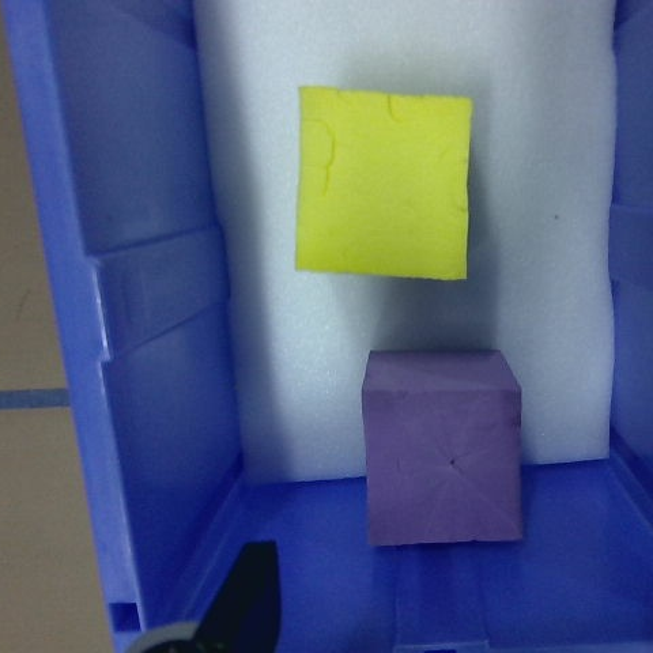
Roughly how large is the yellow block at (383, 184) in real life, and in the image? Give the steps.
Physical size ≈ 6.2 cm
Endpoints: (380, 275), (386, 94)
Size in the image = √((386 − 380)² + (275 − 94)²) = 181 px
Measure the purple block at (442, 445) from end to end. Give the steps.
Physical size ≈ 8.0 cm
Endpoints: (439, 352), (447, 543)
Size in the image = √((447 − 439)² + (543 − 352)²) = 191 px
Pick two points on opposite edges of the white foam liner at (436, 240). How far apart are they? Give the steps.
Physical size ≈ 16.7 cm
Endpoints: (226, 240), (607, 240)
Size in the image = 607 − 226 = 381 px
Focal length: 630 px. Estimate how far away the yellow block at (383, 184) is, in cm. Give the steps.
Depth = focal length × physical size / size in the image = 630 × 6.2 / 181 = 21.6 cm
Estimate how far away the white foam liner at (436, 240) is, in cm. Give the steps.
Depth = focal length × physical size / size in the image = 630 × 16.7 / 381 = 27.6 cm
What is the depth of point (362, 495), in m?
0.291
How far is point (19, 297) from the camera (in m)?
0.313
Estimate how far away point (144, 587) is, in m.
0.196
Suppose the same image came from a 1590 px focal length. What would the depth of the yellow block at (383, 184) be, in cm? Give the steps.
Depth = focal length × physical size / size in the image = 1590 × 6.2 / 181 = 54.5 cm
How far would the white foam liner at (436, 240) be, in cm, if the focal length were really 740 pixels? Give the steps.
Depth = focal length × physical size / size in the image = 740 × 16.7 / 381 = 32.4 cm
